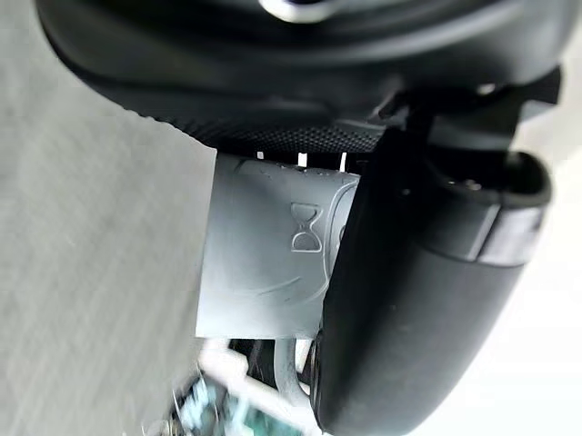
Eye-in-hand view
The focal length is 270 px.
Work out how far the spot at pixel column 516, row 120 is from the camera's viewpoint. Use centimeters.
Looks like 4.5cm.
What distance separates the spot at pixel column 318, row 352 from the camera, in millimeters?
Approximately 75mm.
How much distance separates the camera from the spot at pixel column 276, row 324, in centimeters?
Maybe 8.7cm.
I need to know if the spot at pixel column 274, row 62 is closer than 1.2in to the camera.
nope
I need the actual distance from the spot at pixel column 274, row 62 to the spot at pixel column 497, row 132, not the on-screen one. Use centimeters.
Roughly 3.8cm in a straight line.
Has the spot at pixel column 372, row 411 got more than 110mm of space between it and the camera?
nope
